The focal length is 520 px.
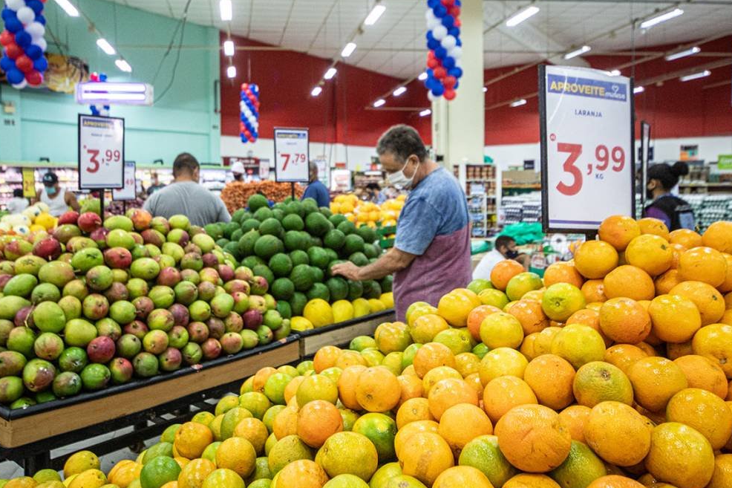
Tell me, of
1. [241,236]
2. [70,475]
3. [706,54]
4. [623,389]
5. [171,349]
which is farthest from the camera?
[706,54]

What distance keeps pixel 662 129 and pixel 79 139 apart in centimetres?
2137

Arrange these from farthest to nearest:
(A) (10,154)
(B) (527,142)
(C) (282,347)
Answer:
(B) (527,142)
(A) (10,154)
(C) (282,347)

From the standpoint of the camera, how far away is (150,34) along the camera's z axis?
52.0ft

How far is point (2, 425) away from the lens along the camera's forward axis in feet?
6.58

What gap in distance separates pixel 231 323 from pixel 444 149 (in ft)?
27.2

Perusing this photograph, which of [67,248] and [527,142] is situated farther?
[527,142]

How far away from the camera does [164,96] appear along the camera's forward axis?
16562 mm

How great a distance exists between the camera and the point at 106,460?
10.8 feet

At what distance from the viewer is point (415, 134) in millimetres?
2967

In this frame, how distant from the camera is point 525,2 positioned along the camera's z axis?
48.4ft

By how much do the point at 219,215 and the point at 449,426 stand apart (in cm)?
369

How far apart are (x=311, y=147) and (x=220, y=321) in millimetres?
18762

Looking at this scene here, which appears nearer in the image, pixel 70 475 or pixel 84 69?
pixel 70 475

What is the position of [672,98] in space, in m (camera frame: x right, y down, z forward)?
(11.51, -5.48, 19.34)

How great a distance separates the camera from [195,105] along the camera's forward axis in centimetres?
1730

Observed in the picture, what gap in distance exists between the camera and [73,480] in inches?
61.3

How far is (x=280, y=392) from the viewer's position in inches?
63.1

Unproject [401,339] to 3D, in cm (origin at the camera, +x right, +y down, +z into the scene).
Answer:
(12, 32, 175)

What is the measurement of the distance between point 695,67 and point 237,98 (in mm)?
16320

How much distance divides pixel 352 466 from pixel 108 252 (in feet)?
6.00

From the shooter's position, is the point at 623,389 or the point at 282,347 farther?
the point at 282,347

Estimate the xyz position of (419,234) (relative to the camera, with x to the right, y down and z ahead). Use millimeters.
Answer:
(284, -53, 2777)
